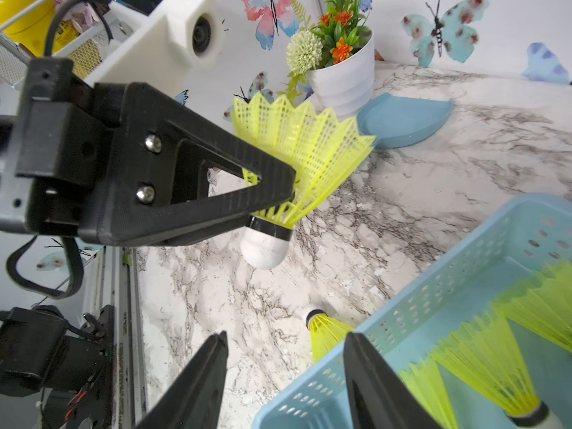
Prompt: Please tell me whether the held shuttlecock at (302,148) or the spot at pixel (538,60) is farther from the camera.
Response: Comparing the held shuttlecock at (302,148) with the spot at pixel (538,60), the object at greater depth is the spot at pixel (538,60).

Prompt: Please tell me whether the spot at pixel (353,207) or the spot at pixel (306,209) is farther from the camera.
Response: Comparing the spot at pixel (353,207) with the spot at pixel (306,209), the object at greater depth is the spot at pixel (353,207).

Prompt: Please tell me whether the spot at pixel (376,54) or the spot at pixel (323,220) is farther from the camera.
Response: Comparing the spot at pixel (376,54) with the spot at pixel (323,220), the object at greater depth is the spot at pixel (376,54).

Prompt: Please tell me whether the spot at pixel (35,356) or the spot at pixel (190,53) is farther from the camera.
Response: Comparing the spot at pixel (35,356) with the spot at pixel (190,53), the object at greater depth is the spot at pixel (35,356).

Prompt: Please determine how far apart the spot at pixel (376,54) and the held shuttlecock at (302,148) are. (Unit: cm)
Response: The actual distance between the spot at pixel (376,54) and the held shuttlecock at (302,148) is close to 58.8 cm.

